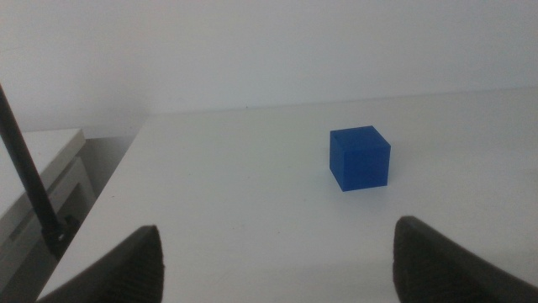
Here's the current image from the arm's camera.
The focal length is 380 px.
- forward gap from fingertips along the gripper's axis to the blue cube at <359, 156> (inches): 10
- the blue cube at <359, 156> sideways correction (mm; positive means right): 90
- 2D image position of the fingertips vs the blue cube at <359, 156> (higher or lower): lower
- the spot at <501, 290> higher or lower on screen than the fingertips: lower
